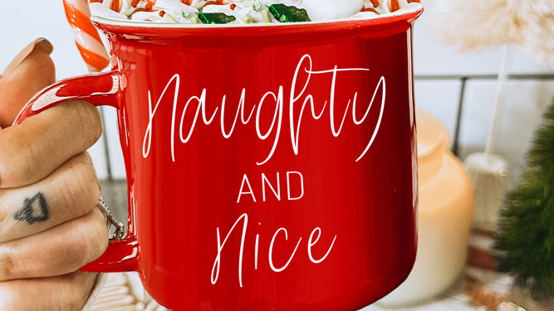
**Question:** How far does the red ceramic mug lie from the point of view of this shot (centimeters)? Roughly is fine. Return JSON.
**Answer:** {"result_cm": 26}

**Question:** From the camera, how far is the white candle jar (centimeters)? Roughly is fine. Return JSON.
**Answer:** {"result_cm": 43}

